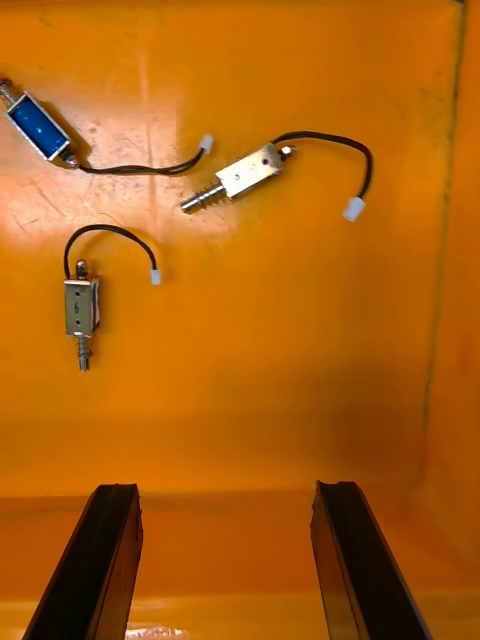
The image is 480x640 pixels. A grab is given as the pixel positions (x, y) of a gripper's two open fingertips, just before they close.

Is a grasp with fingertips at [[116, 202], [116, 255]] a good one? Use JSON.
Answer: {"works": true}

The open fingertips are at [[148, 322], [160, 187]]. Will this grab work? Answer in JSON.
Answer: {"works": true}

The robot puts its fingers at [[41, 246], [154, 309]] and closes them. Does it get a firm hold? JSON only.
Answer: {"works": false, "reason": "blocked"}

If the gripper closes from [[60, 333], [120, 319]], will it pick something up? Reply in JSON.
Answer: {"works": true}

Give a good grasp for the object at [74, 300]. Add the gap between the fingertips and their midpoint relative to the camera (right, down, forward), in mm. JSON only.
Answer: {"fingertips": [[54, 313], [120, 320]], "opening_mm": 36, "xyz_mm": [-78, 3, 213]}

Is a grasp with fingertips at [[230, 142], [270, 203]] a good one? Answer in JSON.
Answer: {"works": true}

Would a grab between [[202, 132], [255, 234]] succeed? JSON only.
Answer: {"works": false, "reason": "blocked"}

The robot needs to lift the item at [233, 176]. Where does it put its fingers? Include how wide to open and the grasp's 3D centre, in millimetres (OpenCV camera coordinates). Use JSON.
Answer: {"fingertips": [[211, 151], [246, 217]], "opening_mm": 36, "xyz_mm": [0, -63, 198]}

